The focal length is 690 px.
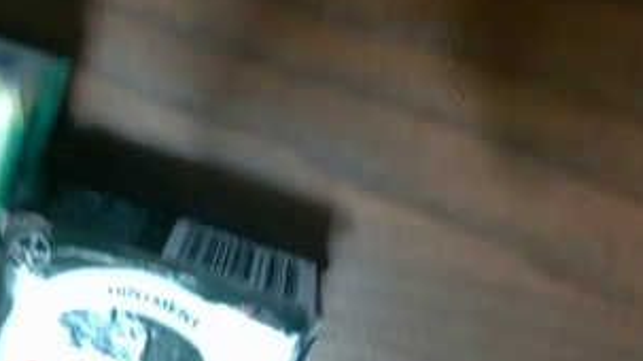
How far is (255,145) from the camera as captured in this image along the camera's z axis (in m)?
0.140

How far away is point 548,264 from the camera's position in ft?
0.487

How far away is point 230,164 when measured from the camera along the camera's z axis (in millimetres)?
142

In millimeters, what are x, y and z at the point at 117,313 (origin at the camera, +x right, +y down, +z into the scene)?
(-38, 25, 124)

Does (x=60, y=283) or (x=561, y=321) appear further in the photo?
(x=561, y=321)

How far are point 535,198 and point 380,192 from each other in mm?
29

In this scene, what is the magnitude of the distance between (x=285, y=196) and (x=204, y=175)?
0.68 inches

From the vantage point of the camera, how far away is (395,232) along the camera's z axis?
5.76 inches

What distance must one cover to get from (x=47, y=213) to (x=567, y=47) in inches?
3.90

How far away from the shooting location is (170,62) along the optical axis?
0.135 metres

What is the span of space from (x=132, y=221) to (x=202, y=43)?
3.8 centimetres

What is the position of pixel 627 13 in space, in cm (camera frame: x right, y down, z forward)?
(5.1, -2.8, 13.3)

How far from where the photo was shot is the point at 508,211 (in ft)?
0.475

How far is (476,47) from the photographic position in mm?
135

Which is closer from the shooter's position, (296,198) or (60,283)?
(60,283)

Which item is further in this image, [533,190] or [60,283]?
[533,190]

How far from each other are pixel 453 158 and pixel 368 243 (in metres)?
0.024

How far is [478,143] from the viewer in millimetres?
140

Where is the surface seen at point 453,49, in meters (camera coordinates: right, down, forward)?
(0.023, -0.024, 0.135)

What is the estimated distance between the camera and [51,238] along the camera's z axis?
0.395 feet

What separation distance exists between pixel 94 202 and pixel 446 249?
7.3 centimetres
